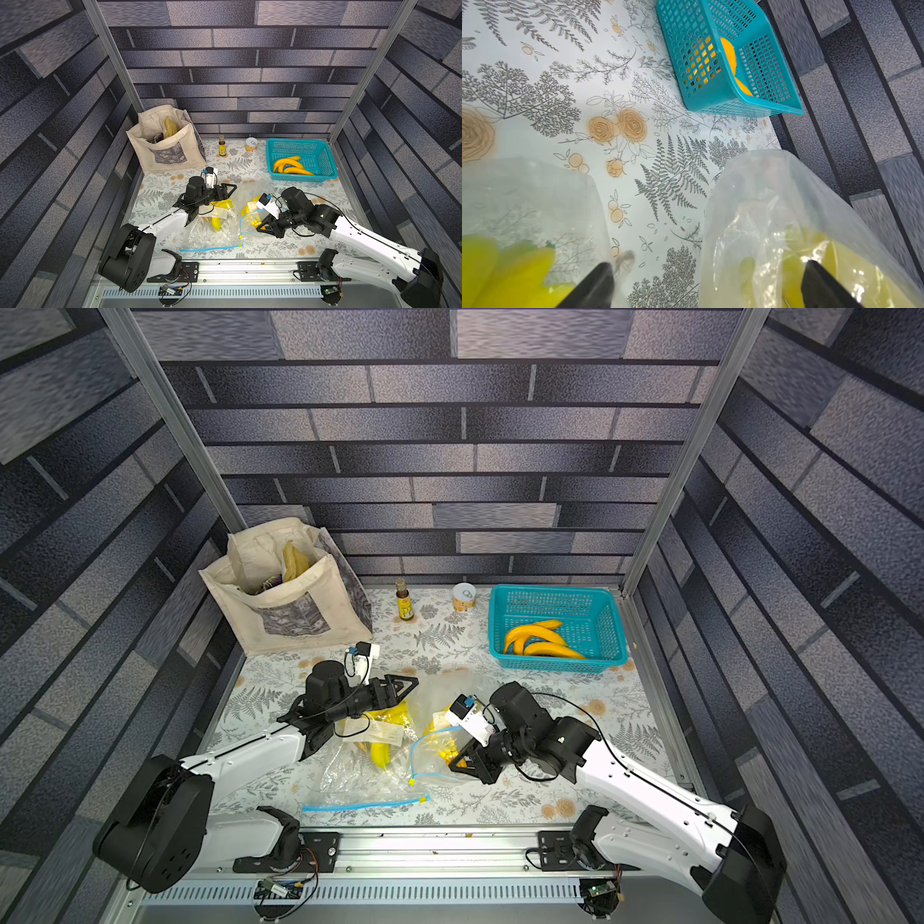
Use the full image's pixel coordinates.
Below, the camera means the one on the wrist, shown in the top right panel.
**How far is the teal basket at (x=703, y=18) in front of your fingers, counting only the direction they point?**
approximately 26.8 centimeters

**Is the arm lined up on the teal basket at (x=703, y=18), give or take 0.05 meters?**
nope

